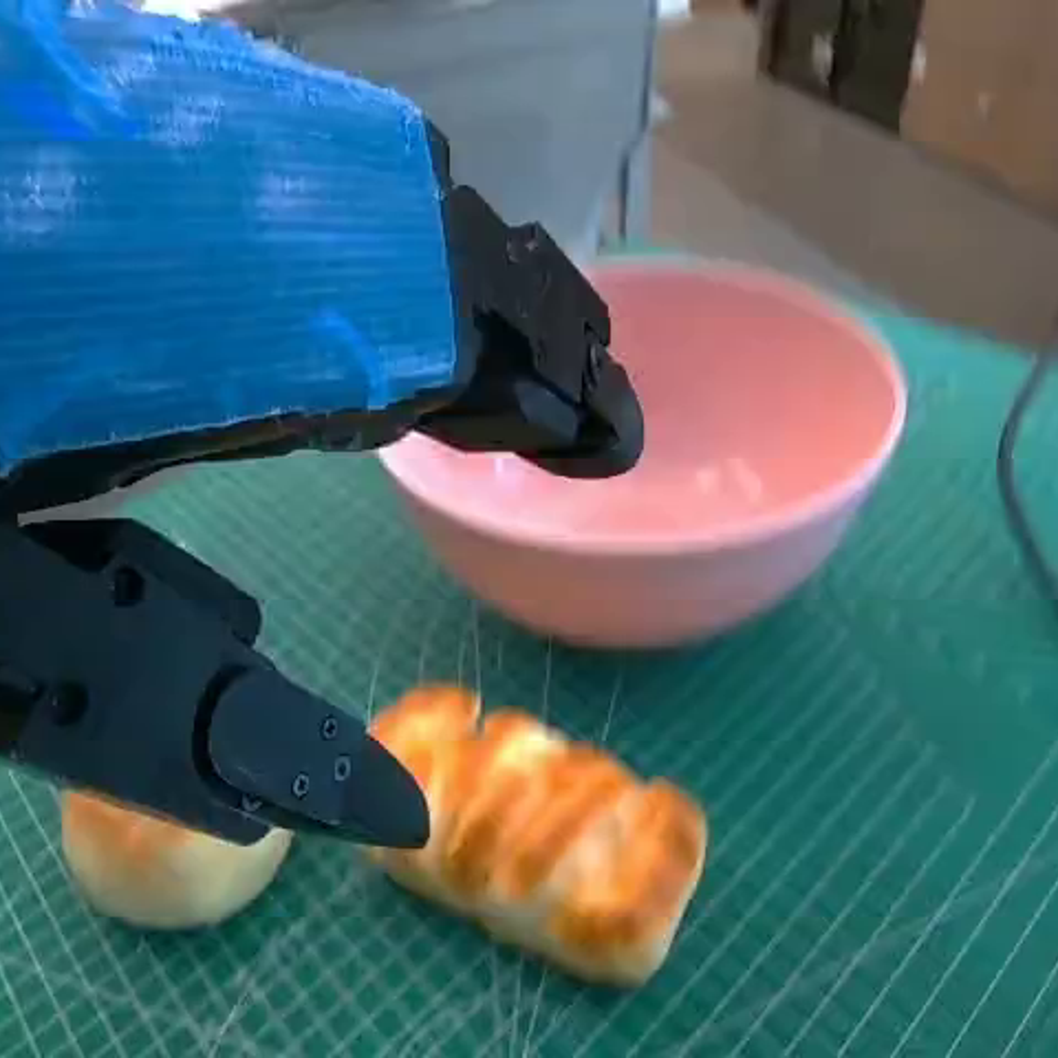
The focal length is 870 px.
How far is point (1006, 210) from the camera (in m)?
2.149
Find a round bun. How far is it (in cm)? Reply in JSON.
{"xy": [170, 862], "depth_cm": 26.0}
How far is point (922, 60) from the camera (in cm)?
234.4
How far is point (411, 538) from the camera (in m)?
0.409
